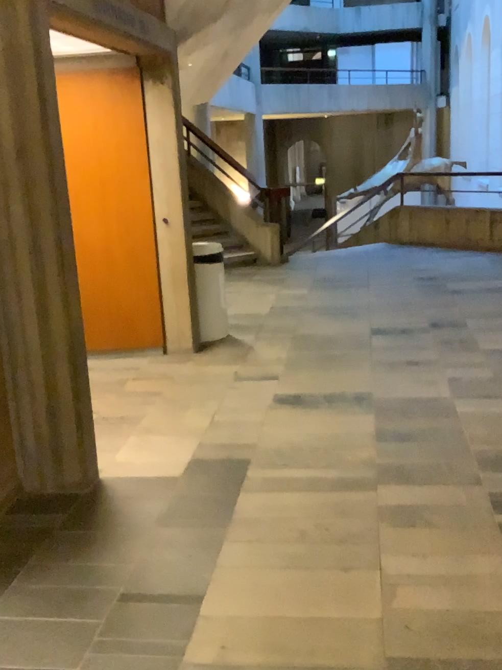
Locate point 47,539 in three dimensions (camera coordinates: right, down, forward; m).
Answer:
(-0.80, 0.80, 3.23)

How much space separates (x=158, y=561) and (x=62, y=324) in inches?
45.0

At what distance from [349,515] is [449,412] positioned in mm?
1352

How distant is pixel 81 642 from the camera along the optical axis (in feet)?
8.34

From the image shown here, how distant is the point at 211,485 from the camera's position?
3.66 meters

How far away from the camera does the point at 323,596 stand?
8.97 ft

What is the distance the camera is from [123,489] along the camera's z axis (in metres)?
3.67

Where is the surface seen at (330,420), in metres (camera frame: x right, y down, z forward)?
(0.43, 0.46, 4.40)

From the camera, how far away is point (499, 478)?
3.57 m

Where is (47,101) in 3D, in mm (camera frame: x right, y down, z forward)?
(-824, -941, 3332)

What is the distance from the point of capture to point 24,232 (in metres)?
3.43

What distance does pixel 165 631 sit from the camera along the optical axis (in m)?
2.58

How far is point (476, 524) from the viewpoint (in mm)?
3159

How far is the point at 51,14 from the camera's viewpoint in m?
3.70
